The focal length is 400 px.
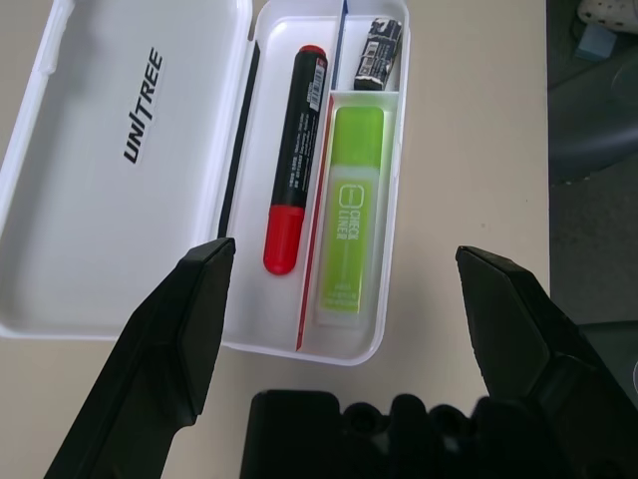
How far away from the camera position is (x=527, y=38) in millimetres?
210

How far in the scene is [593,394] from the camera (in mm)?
69

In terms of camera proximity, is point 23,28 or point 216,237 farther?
point 23,28

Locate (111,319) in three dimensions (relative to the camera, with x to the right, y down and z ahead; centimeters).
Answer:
(-8.5, 3.2, 15.9)

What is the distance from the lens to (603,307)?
0.839 m

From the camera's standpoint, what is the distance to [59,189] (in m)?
0.141

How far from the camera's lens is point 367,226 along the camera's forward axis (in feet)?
0.617

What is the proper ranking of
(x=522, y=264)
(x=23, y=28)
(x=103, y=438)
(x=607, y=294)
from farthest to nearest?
(x=607, y=294)
(x=23, y=28)
(x=522, y=264)
(x=103, y=438)

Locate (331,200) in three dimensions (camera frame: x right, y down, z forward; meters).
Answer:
(0.006, -0.020, 0.192)

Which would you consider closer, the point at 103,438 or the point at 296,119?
the point at 103,438

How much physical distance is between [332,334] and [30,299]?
121 millimetres

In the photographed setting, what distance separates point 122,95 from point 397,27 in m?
0.142

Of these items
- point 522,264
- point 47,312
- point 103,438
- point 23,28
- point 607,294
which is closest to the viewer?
point 103,438

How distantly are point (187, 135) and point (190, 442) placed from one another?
0.486ft

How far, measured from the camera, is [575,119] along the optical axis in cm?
35.5

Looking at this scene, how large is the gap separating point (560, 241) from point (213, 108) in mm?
911

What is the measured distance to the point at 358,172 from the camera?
0.193 m

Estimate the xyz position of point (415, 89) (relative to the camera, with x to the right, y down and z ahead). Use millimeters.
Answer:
(52, -83, 214)

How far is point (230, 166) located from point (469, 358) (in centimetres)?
15.1

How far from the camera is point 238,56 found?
0.217 metres

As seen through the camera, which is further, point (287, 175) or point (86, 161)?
point (287, 175)

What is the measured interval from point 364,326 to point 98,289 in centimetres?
11.5

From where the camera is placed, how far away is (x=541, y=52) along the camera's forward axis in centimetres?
20.7
